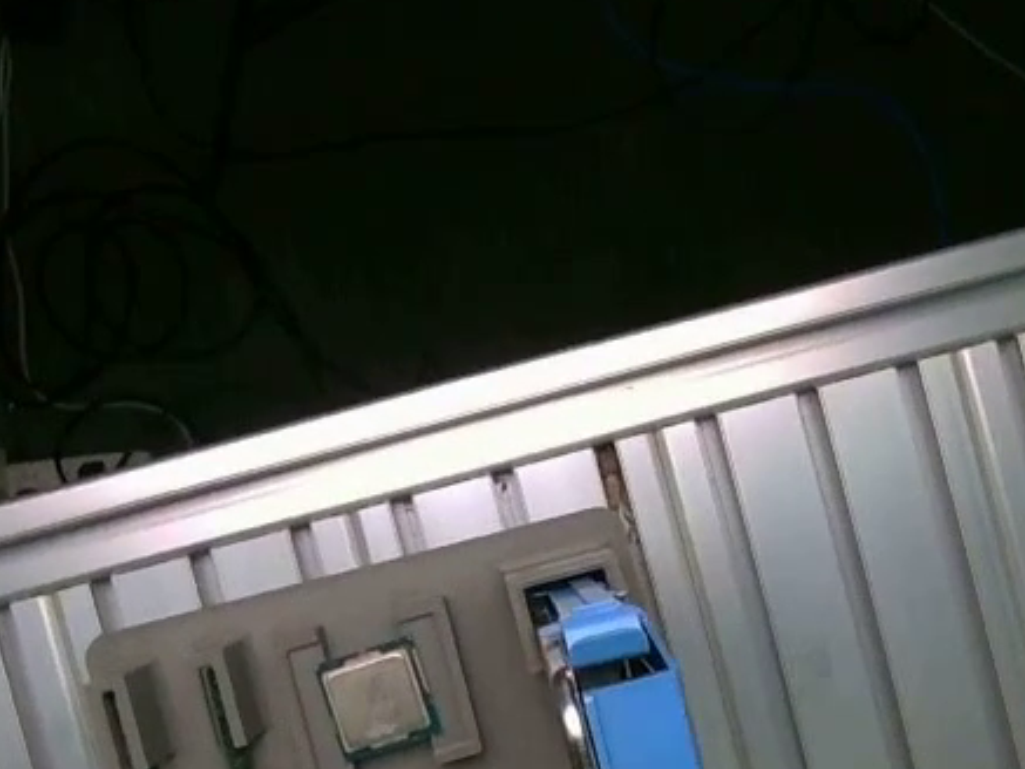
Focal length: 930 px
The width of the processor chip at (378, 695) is 34 mm.
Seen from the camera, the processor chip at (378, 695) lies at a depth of 334 mm.
